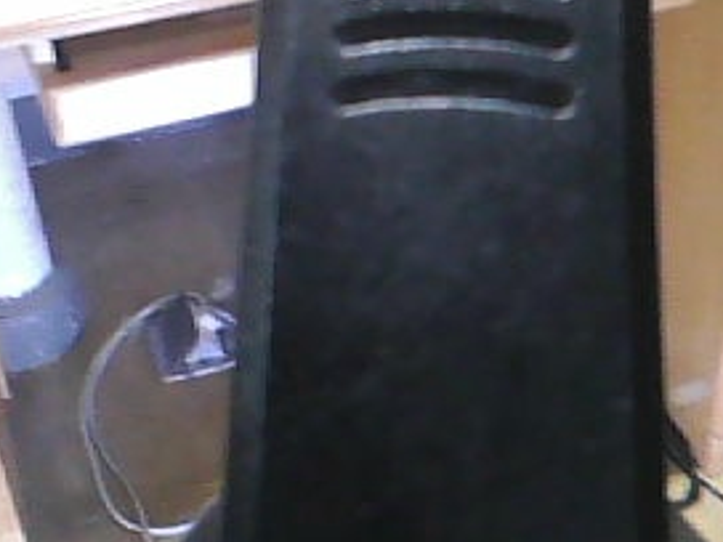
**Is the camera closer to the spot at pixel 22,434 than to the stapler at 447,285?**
no

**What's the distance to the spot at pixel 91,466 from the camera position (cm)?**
Its depth is about 158.3 cm.

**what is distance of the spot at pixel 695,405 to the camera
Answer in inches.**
58.9 in from the camera.

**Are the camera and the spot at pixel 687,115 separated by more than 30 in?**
yes

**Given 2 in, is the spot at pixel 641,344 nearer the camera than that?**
no

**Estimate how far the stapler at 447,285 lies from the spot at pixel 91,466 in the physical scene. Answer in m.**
Around 1.537 m, point to point.

